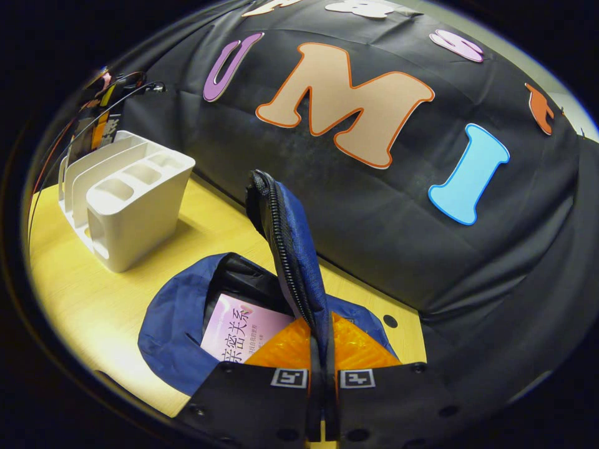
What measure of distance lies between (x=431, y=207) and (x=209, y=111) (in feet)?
2.373

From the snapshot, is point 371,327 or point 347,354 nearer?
point 347,354

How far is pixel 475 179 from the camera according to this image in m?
0.348

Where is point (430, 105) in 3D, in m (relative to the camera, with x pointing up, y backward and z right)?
(0.329, -0.315, 0.294)

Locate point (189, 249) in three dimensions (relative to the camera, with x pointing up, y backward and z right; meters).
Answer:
(-0.059, -0.381, -0.240)

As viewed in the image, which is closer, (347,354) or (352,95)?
(347,354)

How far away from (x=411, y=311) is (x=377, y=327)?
1.042ft

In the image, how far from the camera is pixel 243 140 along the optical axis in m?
0.500

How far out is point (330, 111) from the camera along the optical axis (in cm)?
38.5

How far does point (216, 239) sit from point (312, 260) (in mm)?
398

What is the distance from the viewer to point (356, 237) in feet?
1.628

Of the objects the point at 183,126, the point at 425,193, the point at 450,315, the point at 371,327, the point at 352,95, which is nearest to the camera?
the point at 371,327

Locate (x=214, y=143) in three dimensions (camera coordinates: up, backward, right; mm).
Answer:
(288, -540, -275)

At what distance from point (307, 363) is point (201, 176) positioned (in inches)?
27.71

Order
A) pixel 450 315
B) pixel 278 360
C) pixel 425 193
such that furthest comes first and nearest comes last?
pixel 450 315, pixel 425 193, pixel 278 360

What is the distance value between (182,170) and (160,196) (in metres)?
0.071

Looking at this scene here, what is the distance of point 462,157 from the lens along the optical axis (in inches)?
13.53

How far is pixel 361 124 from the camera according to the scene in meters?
0.380

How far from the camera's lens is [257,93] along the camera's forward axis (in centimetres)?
42.0

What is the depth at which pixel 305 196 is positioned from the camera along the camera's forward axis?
0.502m

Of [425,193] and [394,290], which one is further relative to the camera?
[394,290]

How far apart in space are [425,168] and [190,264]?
56.7cm

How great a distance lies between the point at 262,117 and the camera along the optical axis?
0.447 m
